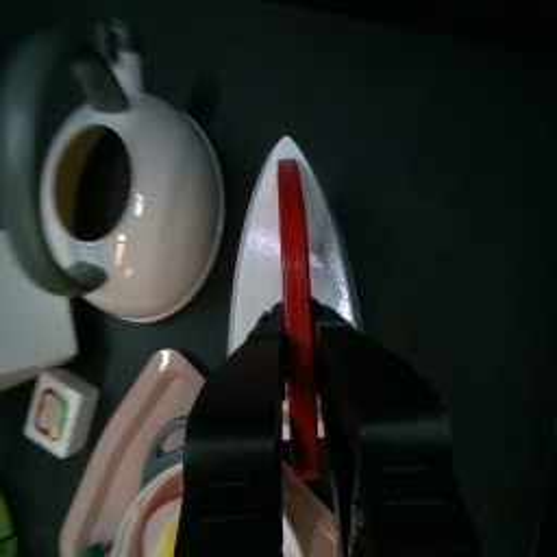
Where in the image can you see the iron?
[294, 220]

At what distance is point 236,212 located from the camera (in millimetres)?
266

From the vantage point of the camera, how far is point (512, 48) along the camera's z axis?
23.5 centimetres

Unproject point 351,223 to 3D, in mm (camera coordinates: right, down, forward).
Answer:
(52, -29, 249)

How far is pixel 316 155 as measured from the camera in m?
0.257

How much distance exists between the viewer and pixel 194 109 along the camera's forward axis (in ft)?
0.918

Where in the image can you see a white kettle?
(135, 207)

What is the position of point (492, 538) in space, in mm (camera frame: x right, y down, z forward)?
(137, 127, 218)

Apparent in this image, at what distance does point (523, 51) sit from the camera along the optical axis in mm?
233

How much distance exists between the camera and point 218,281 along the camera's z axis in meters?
0.267

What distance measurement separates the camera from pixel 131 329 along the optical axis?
28.1 cm

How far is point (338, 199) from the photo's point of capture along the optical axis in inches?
9.91
